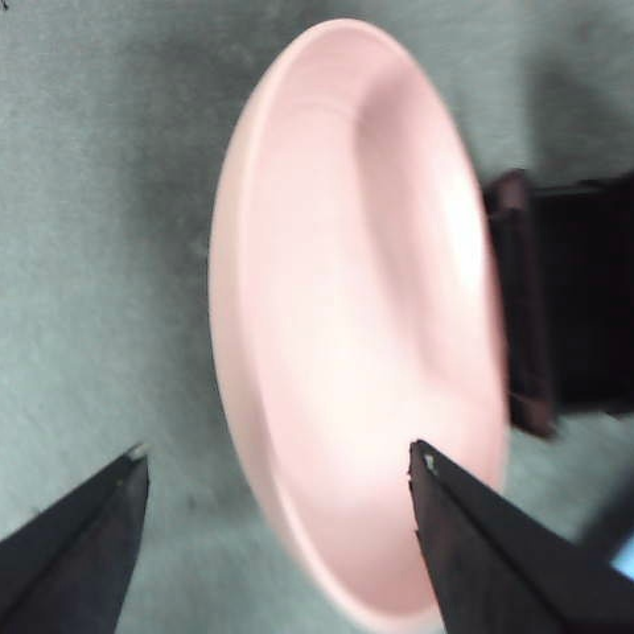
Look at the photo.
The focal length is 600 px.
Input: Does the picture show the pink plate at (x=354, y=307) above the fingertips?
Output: Yes.
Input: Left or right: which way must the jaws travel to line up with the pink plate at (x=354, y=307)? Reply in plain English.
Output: Easy: right.
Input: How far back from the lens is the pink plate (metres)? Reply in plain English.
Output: It's roughly 0.259 metres from the lens.
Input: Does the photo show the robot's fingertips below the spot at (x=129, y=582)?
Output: No.
